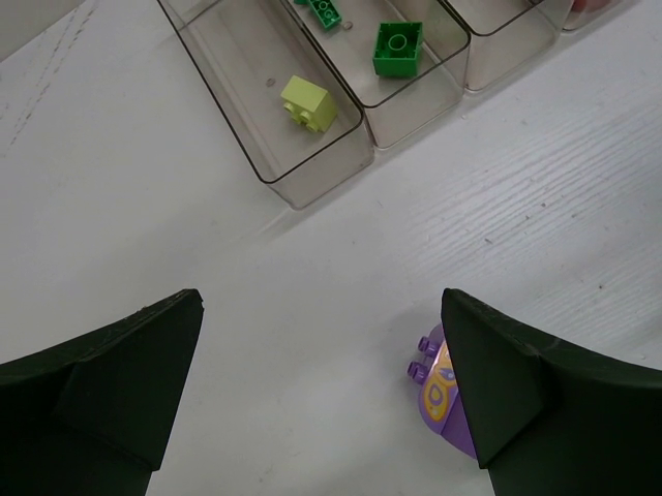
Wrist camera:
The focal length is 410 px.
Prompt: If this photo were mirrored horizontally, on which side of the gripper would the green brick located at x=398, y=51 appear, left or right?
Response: left

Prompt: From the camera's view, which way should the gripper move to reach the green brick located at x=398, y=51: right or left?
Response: right

